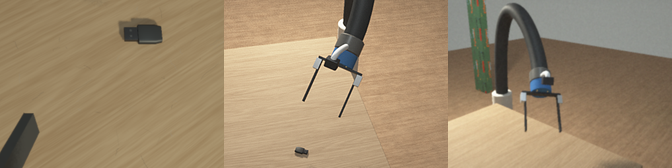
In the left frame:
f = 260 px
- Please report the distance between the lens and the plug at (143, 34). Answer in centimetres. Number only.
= 22.7
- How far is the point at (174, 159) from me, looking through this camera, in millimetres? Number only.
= 206
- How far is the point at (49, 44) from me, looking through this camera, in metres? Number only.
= 0.229
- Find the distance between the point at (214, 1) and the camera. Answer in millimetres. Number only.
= 248
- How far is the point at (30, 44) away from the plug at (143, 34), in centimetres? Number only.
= 9.5
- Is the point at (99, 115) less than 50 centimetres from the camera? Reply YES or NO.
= YES.
